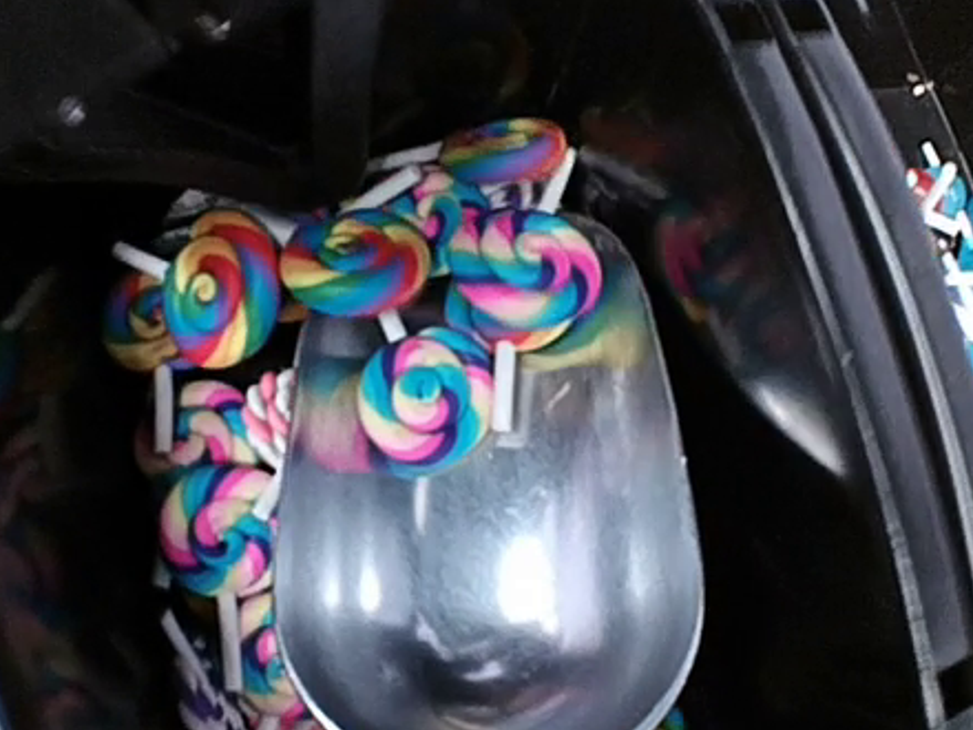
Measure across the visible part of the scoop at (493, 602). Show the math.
Actual size ≈ 5.8 cm
Opposite edges: (282, 645), (698, 561)
Size in pixels = √((698 − 282)² + (645 − 561)²) = 424 px
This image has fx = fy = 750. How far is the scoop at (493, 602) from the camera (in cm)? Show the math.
Depth = focal length × actual size / size in pixels = 750 × 5.8 / 424 = 10.3 cm
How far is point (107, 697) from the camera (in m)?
0.092
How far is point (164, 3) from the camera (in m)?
0.038
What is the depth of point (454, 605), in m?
0.103
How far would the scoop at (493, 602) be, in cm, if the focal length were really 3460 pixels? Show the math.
Depth = focal length × actual size / size in pixels = 3460 × 5.8 / 424 = 47.3 cm
